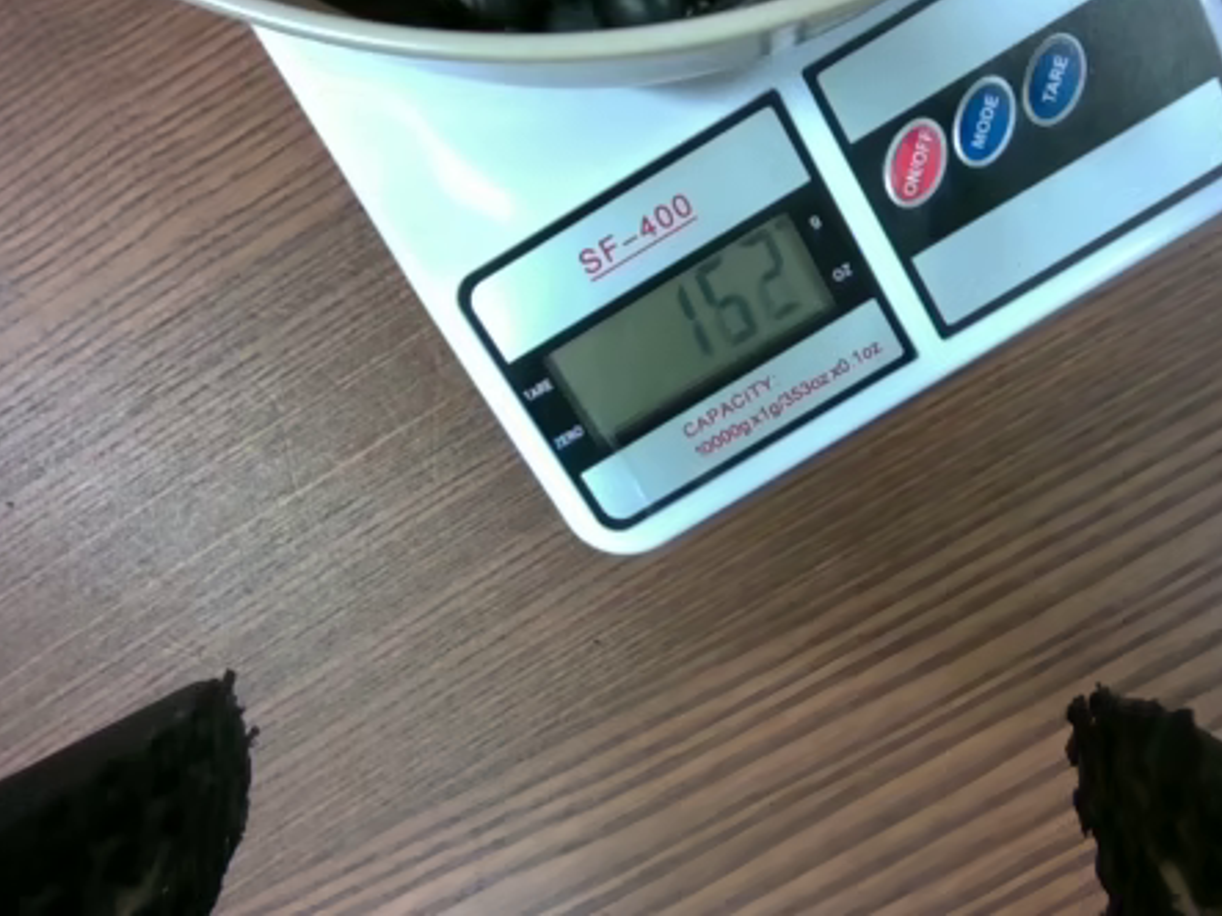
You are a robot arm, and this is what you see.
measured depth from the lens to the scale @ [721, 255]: 16 cm
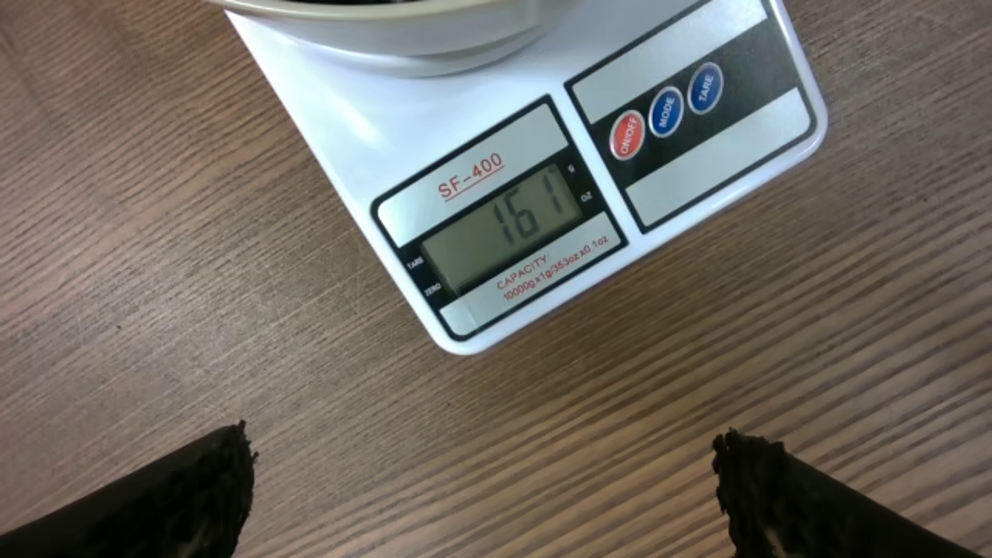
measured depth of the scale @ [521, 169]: 16 cm
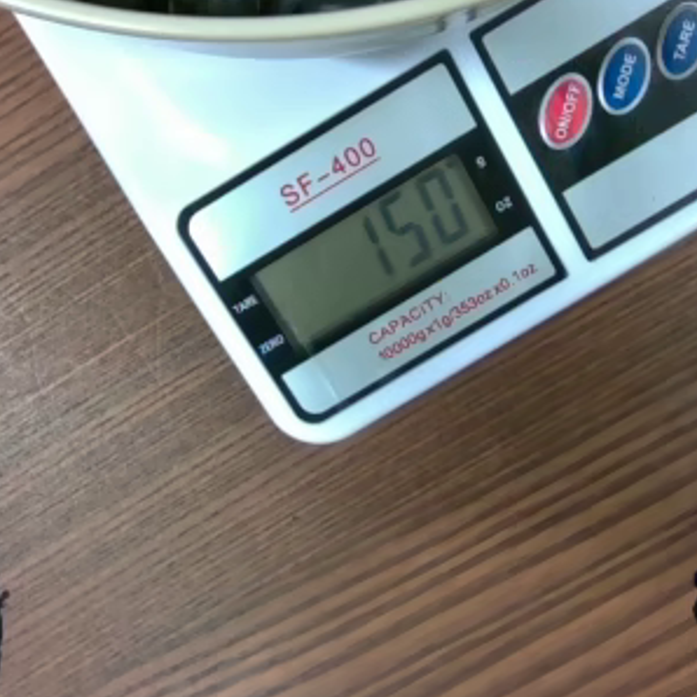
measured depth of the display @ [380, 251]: 16 cm
